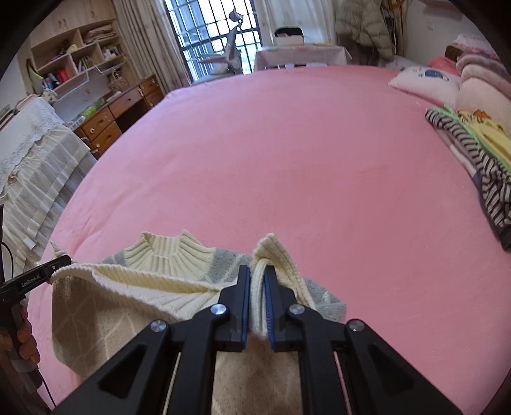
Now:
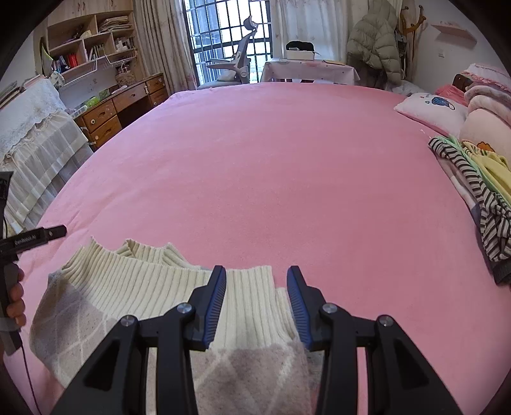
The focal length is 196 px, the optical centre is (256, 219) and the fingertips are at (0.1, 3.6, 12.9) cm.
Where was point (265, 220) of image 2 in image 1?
[272, 201]
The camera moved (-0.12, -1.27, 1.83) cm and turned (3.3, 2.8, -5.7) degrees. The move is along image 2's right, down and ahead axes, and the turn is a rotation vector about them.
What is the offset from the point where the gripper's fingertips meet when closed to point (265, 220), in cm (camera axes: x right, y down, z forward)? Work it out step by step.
Match in image 1: (272, 201)
Lens distortion: small
Without the rotation = (272, 201) rotated by (-3.3, -2.8, 5.7) degrees = (264, 214)
Disparity in y = 214 − 220 = -6 px, too small to triangulate
Depth by eye ≈ 28.7 cm
Right of the camera = (x − centre x) × depth ÷ focal length = (265 − 256) × 28.7 ÷ 196 = 1.3 cm
Down from the camera = (y − centre y) × depth ÷ focal length = (220 − 219) × 28.7 ÷ 196 = 0.1 cm
Offset = (right, down, depth) − fingertips = (1.3, 0.1, 28.7) − (0.1, 3.6, 12.9) = (1.2, -3.5, 15.8) cm
Is that point where the fingertips would close? no
